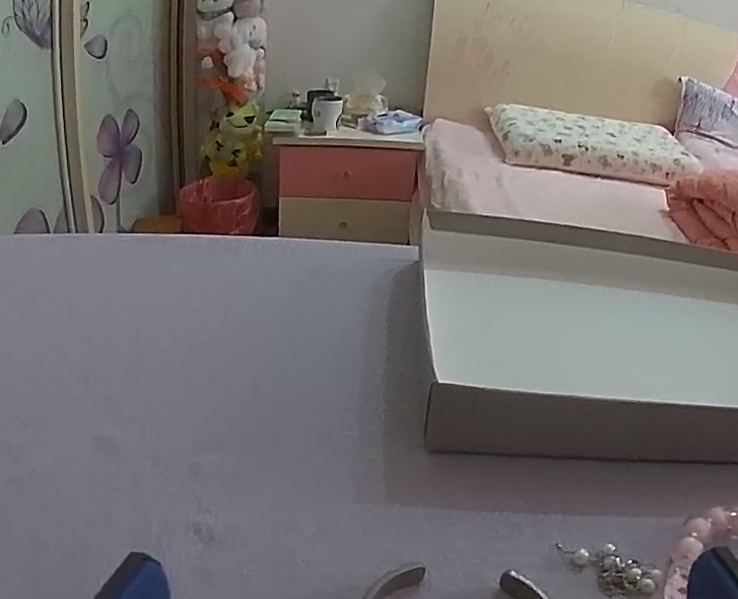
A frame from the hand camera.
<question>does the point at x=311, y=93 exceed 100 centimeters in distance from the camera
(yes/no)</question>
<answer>yes</answer>
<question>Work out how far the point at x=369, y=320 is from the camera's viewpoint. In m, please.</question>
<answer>0.352 meters</answer>
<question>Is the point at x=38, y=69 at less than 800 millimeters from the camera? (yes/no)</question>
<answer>no</answer>
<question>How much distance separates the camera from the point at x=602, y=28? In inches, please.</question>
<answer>77.4 inches</answer>
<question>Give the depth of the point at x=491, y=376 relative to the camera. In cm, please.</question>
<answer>30.6 centimeters</answer>
